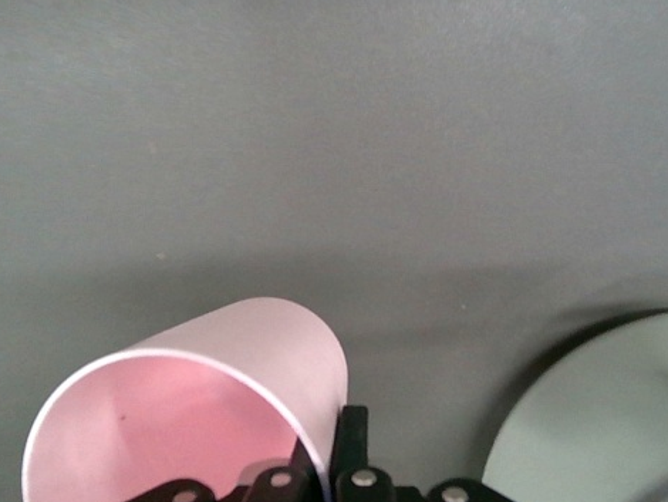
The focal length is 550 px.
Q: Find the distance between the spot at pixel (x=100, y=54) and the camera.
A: 30 cm.
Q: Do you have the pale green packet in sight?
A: No.
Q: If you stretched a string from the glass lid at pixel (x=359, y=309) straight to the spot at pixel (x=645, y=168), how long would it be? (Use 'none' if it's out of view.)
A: none
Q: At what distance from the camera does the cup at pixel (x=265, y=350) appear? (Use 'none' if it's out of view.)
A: 15 cm.
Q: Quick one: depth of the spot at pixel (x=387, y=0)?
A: 29 cm.
